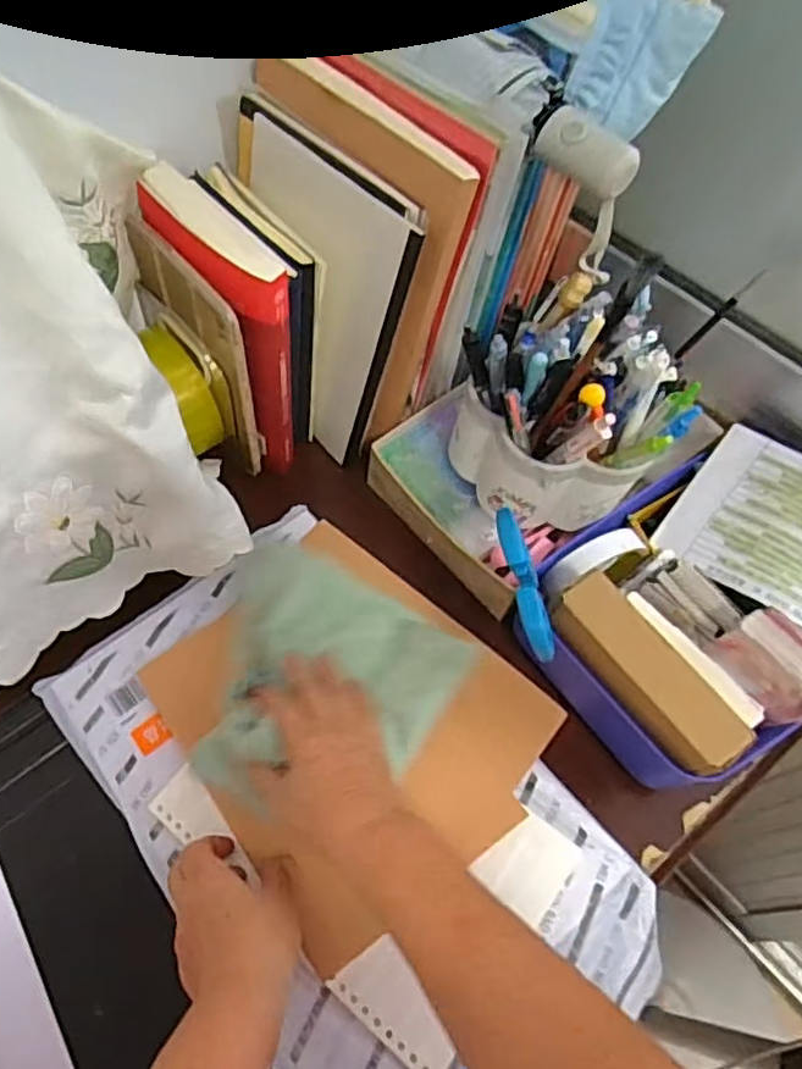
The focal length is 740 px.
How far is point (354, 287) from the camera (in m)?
0.612
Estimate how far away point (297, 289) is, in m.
0.628
